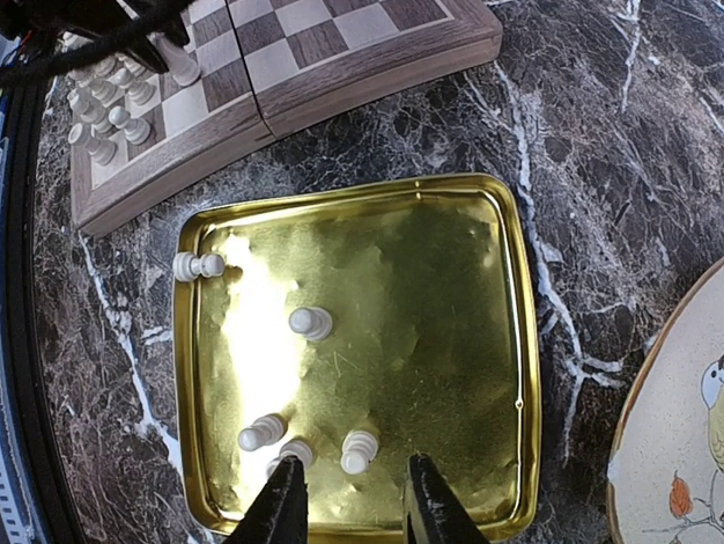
Question: I'd like the distance from the camera to the surface at column 409, row 273. Answer in a sentence.
Answer: The surface at column 409, row 273 is at a depth of 187 mm.

Question: What's the distance from my viewpoint to the surface at column 630, row 499? Answer in a sentence.
Answer: The scene depth at the surface at column 630, row 499 is 133 mm.

Question: how about the surface at column 118, row 80, is it farther than 92 mm from the camera
Answer: Yes.

Question: From this vantage point, how far off is the surface at column 226, row 284? Answer in a sentence.
Answer: The surface at column 226, row 284 lies at roughly 202 mm from the camera.

Question: please estimate depth for the surface at column 378, row 226
Answer in a sentence.
Answer: The surface at column 378, row 226 lies at roughly 194 mm from the camera.

Question: Any idea how far the surface at column 630, row 499 is from the surface at column 201, row 66? Answer in a sentence.
Answer: In the real scene, the surface at column 630, row 499 and the surface at column 201, row 66 are separated by 331 mm, point to point.

